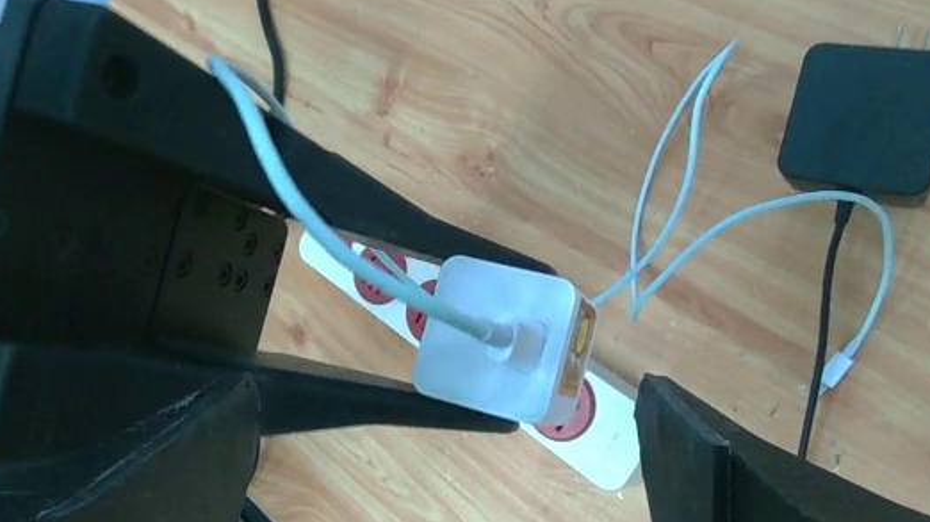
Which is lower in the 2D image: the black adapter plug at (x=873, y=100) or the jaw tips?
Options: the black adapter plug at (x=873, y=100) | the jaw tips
the jaw tips
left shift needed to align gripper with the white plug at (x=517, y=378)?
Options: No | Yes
No
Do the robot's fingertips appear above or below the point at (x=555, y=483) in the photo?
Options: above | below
above
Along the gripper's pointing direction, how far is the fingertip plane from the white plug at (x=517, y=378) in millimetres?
10 mm.
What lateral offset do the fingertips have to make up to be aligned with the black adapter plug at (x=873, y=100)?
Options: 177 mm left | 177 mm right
177 mm right
